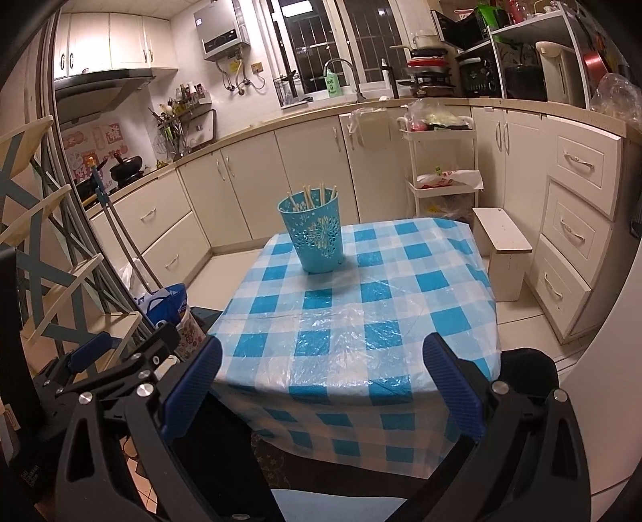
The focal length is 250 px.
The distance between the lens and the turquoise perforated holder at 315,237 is 0.49 meters.
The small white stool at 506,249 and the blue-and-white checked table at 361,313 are 0.67 meters apart.
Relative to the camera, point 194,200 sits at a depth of 1.52 meters.
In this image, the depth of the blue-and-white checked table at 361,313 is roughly 0.42 meters.
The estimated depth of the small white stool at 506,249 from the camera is 0.70 meters.
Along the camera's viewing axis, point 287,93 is 1.56 meters out.
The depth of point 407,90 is 1.35 meters.
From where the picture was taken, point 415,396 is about 0.28 meters away.
